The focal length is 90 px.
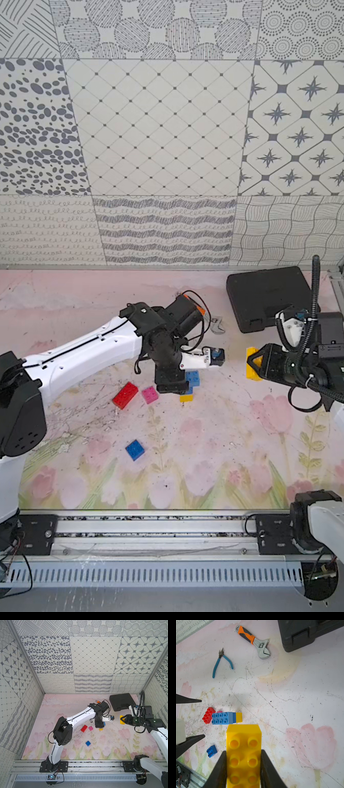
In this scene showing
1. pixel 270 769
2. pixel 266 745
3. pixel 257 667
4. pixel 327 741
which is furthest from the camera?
pixel 257 667

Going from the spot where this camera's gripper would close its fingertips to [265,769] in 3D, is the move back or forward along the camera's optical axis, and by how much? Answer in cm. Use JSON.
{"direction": "back", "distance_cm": 2.0}

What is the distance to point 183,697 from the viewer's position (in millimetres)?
176

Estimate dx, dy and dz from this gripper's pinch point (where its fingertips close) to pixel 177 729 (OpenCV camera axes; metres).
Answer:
(-0.092, -0.017, 0.013)

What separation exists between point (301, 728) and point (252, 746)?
0.717 ft

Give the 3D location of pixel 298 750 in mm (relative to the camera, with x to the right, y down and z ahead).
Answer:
(95, 112, 269)

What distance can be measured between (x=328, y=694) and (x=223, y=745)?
360 millimetres

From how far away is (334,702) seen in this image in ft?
0.830

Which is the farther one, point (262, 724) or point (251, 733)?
point (262, 724)

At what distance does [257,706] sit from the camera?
318 millimetres

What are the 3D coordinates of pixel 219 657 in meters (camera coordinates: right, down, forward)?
(-0.180, -0.192, 0.389)

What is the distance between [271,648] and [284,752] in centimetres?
29.8

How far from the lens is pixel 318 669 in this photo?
10.56 inches

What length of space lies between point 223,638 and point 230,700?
27.6 centimetres

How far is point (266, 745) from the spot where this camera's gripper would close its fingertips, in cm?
21.8

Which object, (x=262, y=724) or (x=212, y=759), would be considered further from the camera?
(x=212, y=759)

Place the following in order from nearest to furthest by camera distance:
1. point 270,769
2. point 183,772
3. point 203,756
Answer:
1. point 270,769
2. point 203,756
3. point 183,772

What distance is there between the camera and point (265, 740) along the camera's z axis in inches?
11.79

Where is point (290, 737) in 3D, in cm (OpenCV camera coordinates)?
(7.8, 8.6, 27.8)

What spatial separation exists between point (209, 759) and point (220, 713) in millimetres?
259

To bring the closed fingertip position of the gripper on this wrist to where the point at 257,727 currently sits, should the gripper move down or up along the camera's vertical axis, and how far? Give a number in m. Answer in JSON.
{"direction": "up", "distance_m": 0.027}

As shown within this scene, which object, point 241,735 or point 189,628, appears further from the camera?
point 189,628

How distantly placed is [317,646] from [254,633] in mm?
210

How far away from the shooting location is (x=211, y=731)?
382 mm

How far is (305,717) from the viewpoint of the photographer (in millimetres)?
270

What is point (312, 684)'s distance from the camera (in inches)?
10.63

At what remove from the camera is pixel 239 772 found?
8.3 cm
